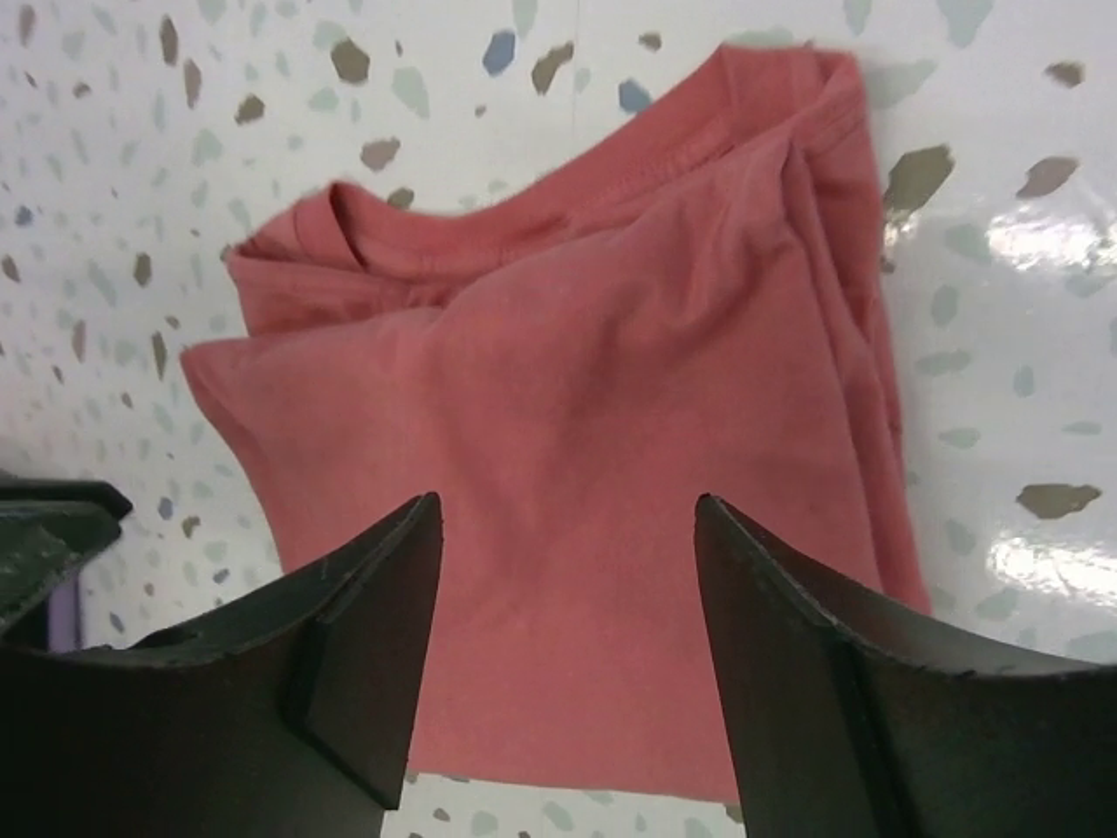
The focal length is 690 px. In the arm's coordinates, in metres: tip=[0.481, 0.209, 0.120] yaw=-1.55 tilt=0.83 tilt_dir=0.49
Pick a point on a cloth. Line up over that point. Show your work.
Cloth: at (650, 332)
Spot straight below the gripper: (672, 454)
Error right in the image ≈ -0.003 m
Error up in the image ≈ 0.038 m
Image right, in the arm's axes = (cos(yaw), sin(yaw)) = (cos(-1.55), sin(-1.55)) = (0.021, -1.000)
Image up, in the arm's axes = (-sin(yaw), cos(yaw)) = (1.000, 0.021)
Move = error right × image right + error up × image up = -0.003 × (0.021, -1.000) + 0.038 × (1.000, 0.021) = (0.038, 0.004) m
Target = tip + move = (0.481, 0.209) + (0.038, 0.004) = (0.519, 0.213) m
Distance to move = √(0.038² + 0.004²) = 0.038 m
Lined up before moving (within 0.02 m)? 0.038 ≥ 0.02, so no
